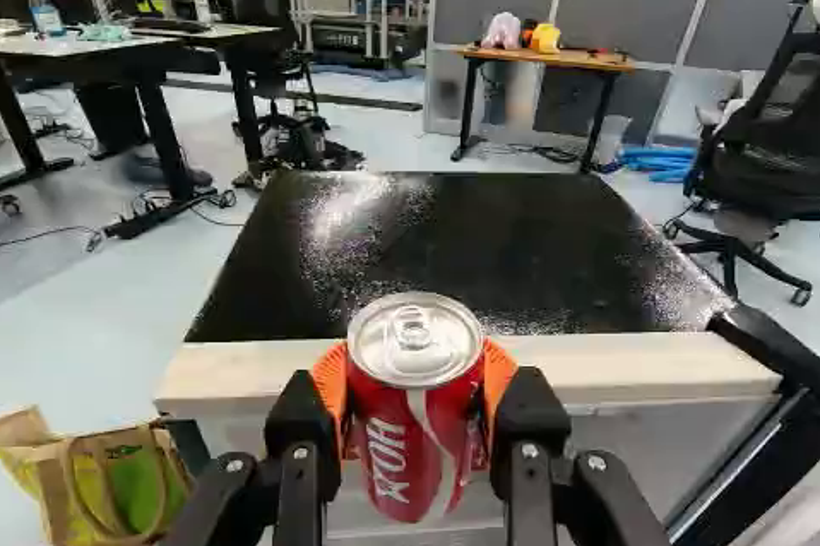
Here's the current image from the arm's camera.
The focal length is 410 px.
(1) Would the red can make it through a 4.5 inches-wide passage? Return a boolean.
Solution: true
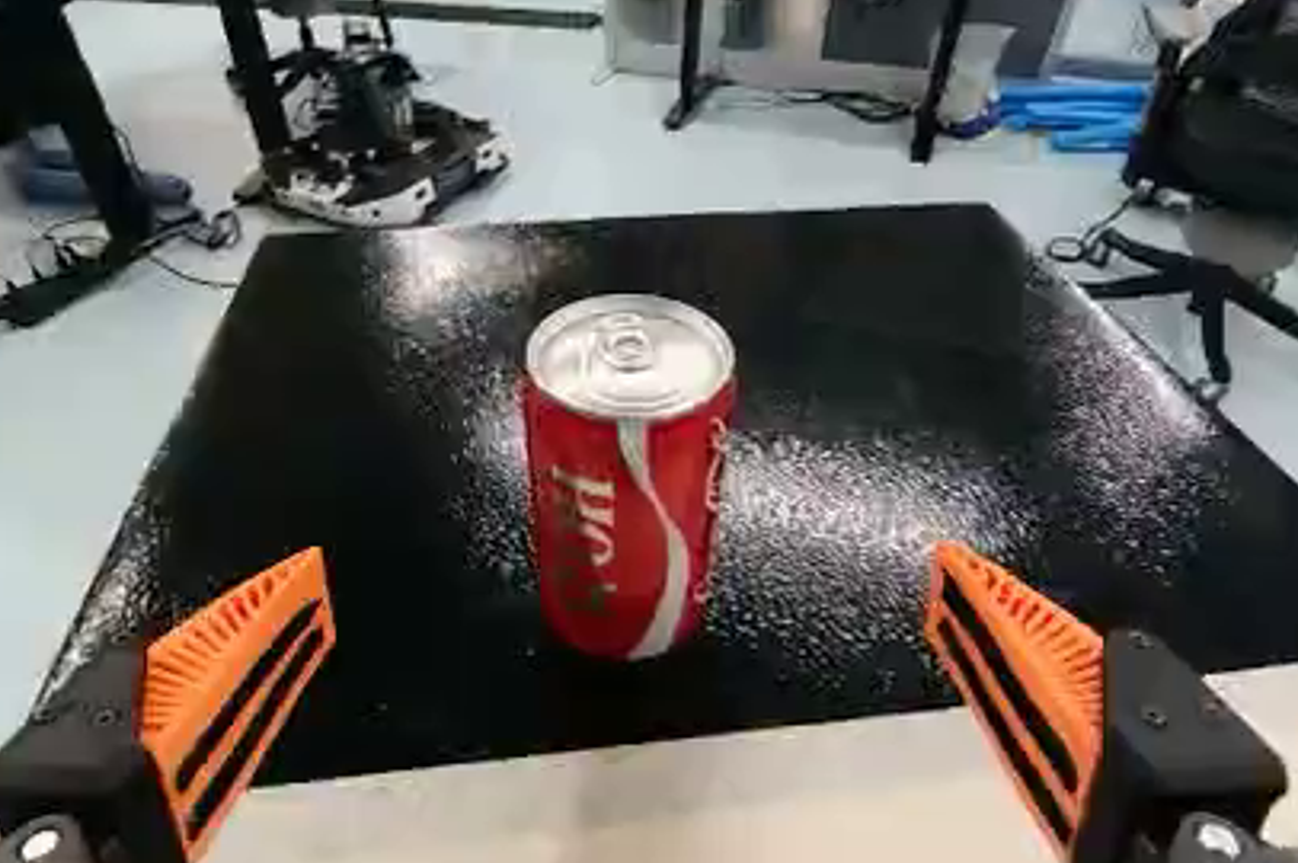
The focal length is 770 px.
(2) Would the red drink can make it through a 1 inch-wide passage? Return a boolean.
Solution: false
